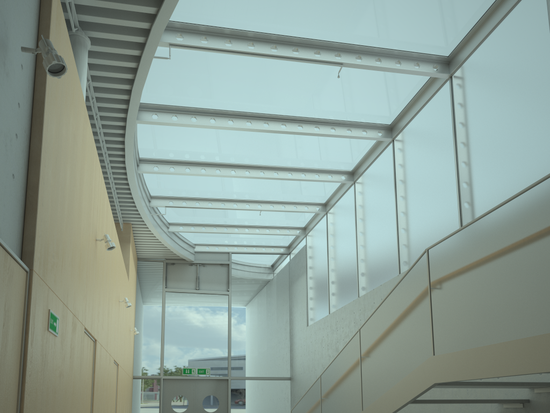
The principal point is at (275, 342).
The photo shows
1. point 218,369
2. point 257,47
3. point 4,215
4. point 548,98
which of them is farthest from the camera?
point 218,369

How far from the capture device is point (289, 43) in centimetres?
601

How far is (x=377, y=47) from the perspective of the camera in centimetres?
623

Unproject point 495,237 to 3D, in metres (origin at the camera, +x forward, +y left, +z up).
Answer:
(3.38, -1.63, 0.78)

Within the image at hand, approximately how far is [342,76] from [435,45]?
1300 mm

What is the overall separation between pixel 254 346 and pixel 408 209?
7.43 meters

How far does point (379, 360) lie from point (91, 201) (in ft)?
11.7

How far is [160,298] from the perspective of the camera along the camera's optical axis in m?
13.6

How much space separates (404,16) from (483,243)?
13.1 feet

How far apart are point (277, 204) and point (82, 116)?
7307mm

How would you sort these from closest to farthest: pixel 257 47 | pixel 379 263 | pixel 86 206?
pixel 86 206, pixel 257 47, pixel 379 263

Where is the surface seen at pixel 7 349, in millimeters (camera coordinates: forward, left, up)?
(2458, 1442, -35)

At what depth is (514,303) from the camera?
3.18 m

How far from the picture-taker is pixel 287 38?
595 centimetres

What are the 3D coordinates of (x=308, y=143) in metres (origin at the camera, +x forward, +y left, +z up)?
(8.59, -0.62, 3.76)

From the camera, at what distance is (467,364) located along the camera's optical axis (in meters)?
3.63

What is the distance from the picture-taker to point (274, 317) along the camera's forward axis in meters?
14.4

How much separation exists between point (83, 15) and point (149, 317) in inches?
363

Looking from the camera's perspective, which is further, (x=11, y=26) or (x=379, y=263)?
(x=379, y=263)

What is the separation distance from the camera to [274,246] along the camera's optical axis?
14.7m

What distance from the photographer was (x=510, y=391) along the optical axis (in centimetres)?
527

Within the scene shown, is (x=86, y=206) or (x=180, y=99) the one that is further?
(x=180, y=99)
